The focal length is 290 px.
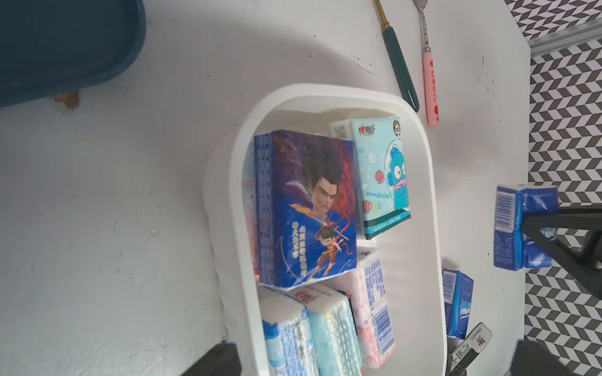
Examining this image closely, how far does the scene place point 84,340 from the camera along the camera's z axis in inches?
6.32

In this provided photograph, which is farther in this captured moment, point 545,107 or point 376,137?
point 545,107

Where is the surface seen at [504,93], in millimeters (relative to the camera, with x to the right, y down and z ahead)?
(404, -177, 508)

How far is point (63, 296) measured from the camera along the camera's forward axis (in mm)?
156

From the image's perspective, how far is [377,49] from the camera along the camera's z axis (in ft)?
0.919

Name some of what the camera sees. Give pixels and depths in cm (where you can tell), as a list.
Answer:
- white storage box [236, 221]
- pink handle [429, 86]: 32.4 cm
- blue packet [514, 232]: 24.0 cm

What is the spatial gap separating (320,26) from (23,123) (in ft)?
0.614

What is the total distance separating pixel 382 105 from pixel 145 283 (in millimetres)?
171

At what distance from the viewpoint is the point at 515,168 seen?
0.563m

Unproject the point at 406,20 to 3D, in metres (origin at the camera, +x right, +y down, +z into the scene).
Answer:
(0.121, -0.178, 0.308)

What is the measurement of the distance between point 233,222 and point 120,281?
75 mm

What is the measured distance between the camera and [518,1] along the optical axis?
1.742 feet

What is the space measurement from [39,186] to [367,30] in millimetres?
256

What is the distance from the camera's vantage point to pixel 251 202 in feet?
0.572

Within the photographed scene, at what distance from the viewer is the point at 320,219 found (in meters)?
0.172

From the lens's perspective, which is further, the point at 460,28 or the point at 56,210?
the point at 460,28

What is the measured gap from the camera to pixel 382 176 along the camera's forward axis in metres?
0.204

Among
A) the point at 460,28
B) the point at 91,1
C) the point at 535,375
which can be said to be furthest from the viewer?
the point at 460,28
